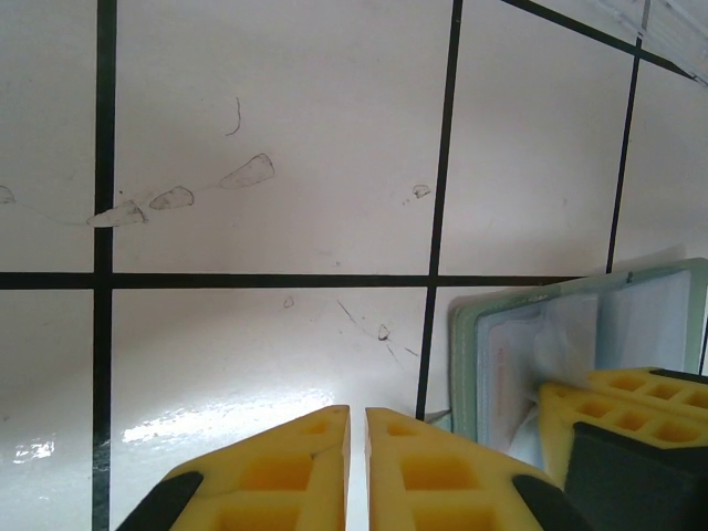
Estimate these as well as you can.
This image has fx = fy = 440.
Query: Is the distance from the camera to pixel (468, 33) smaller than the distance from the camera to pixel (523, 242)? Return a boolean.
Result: True
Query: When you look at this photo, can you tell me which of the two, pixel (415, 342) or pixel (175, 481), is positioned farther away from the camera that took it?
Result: Pixel (415, 342)
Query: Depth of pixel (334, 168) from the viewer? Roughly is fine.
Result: Approximately 13 cm
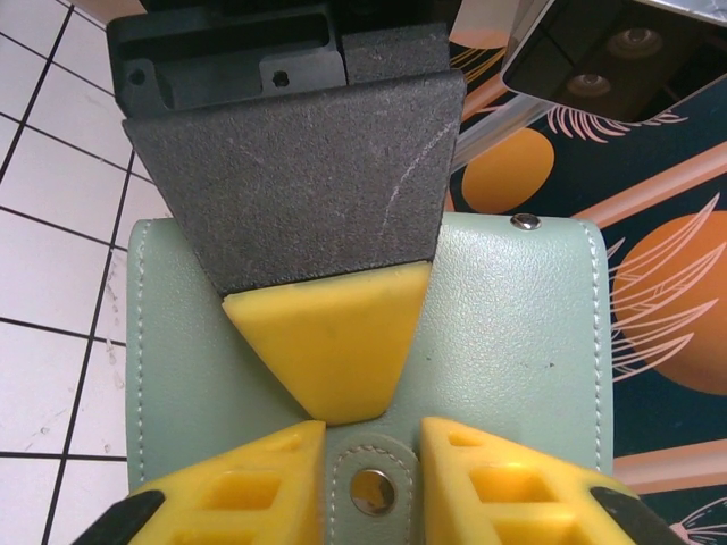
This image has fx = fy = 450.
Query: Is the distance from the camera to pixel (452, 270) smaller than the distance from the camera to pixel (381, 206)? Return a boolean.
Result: False
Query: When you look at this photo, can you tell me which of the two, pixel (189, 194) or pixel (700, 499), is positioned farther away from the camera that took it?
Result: Pixel (700, 499)
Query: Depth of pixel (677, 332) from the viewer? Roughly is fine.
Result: Approximately 56 cm
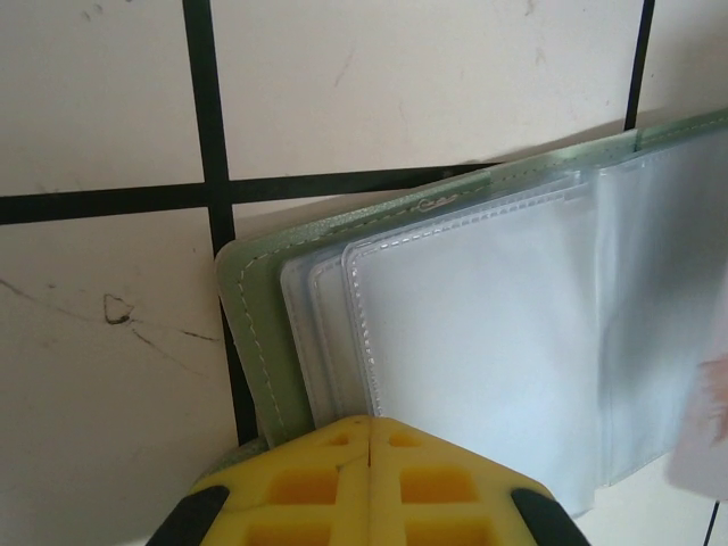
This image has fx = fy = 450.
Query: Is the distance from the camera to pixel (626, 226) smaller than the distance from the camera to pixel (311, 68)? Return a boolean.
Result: False
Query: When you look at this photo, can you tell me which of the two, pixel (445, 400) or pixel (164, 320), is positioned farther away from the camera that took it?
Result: Pixel (445, 400)
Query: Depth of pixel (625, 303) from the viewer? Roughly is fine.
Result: Approximately 12 cm
